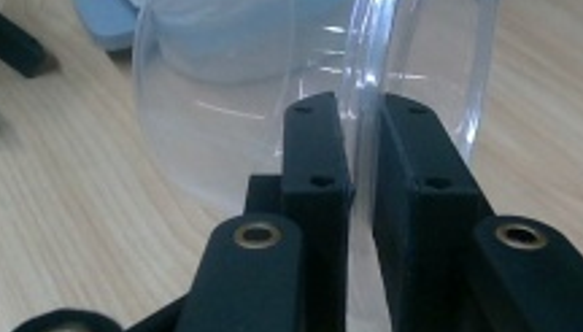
**Point (25, 257) and point (470, 265): which is further from the camera?**
Point (25, 257) is further away.

**Compare point (360, 33) with point (112, 112): which one is closer to the camera?**
Point (360, 33) sits closer.

**Quick one: depth of point (133, 319)?**
Around 9.8 inches.

**Report the depth value at point (136, 147).**
Point (136, 147) sits about 12.3 inches away.

